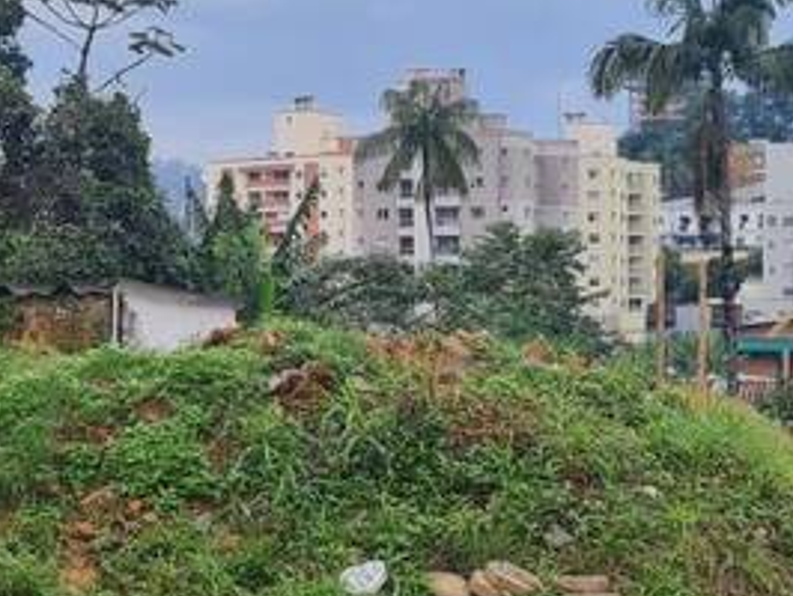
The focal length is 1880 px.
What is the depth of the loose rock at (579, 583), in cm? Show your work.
Edges: (554, 584), (610, 584)
Physical span ≈ 21.9 cm
Span in the image = 610 − 554 = 56 px
Distance = focal length × physical span ÷ span in the image = 1880 × 21.9 ÷ 56 = 735.2 cm
